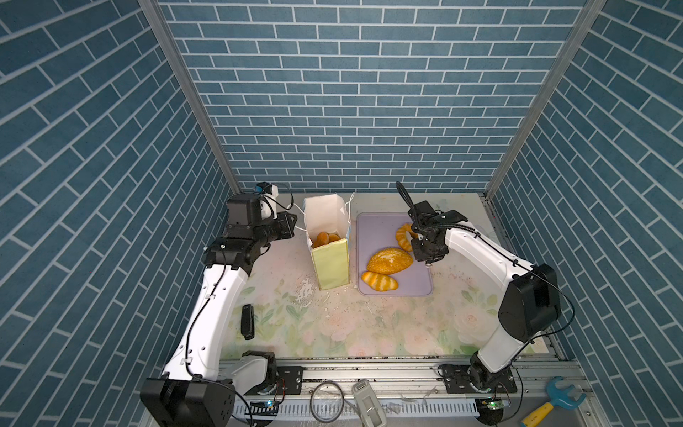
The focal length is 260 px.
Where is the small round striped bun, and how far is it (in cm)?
(325, 237), 98.1 cm
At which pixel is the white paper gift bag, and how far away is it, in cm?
(329, 213), 94.0 cm
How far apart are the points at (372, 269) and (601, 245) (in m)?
0.660
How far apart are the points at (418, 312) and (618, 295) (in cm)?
52.0
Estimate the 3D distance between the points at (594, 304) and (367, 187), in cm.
90.1
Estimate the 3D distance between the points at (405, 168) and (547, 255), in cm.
62.3
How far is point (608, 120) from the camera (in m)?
0.686
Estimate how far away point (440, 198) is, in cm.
125.4
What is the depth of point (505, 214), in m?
1.174
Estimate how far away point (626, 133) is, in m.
0.643
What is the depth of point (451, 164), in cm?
115.3
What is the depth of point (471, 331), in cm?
85.0
